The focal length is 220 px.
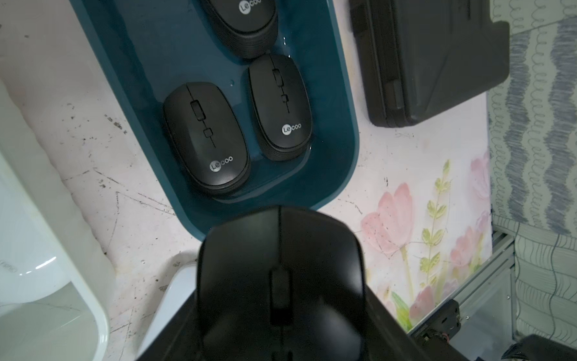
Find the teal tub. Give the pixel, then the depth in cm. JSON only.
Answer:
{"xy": [334, 117], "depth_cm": 20.7}

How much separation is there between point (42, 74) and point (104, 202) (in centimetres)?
9.9

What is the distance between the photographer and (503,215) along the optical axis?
0.510m

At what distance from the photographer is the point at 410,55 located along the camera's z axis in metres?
0.210

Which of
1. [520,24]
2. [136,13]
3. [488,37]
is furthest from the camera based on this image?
[520,24]

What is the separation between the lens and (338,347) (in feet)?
0.214

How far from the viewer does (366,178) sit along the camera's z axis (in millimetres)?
302

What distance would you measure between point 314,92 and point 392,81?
0.082 metres

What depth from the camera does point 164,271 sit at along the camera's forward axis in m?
0.212

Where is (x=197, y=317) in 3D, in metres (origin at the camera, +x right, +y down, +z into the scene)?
(-0.028, 0.039, 0.067)

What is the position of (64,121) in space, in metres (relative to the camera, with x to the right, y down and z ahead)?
(-0.174, -0.043, 0.160)

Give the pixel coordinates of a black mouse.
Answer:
[280,286]

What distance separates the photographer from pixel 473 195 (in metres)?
0.418

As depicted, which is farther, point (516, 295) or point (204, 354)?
point (516, 295)

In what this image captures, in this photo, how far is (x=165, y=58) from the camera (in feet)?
0.580

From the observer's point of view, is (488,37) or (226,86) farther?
(488,37)

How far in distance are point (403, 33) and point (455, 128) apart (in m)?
0.231

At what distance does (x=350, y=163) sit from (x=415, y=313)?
0.353 meters

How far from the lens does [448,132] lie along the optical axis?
0.355 meters
